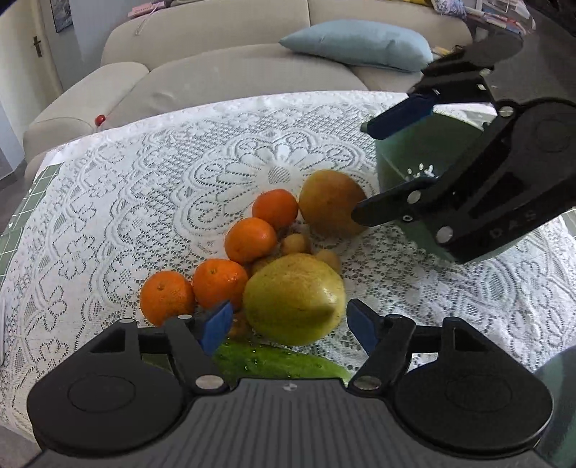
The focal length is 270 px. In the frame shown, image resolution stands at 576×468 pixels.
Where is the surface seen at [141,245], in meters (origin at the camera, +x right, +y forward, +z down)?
(-0.161, 0.261, 0.006)

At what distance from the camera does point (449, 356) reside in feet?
0.21

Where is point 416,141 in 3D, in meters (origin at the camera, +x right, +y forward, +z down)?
(0.154, 0.284, -0.120)

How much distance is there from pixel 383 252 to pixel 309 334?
4.78 inches

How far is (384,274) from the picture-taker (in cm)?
23.2

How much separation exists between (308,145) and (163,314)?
28.8cm

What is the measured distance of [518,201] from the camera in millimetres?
67

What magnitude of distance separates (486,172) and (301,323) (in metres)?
0.13

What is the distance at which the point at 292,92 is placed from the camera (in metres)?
0.51

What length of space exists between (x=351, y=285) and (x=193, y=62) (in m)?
0.90

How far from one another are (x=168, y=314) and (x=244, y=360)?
0.234ft

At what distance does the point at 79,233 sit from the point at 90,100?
2.043ft

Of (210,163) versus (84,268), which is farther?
(210,163)

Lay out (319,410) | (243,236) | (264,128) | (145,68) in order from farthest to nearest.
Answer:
1. (145,68)
2. (264,128)
3. (243,236)
4. (319,410)

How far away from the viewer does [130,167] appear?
14.07 inches

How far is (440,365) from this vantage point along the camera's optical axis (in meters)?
0.06

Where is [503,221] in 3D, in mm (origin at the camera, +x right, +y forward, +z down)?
(76, 73, -7)

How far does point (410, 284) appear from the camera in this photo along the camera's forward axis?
221 mm

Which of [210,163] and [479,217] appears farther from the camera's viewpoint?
[210,163]

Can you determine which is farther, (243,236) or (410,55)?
(410,55)

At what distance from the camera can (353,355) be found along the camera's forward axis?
188 millimetres

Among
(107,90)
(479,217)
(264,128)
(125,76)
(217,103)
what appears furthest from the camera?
(125,76)

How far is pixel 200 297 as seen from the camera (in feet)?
0.63
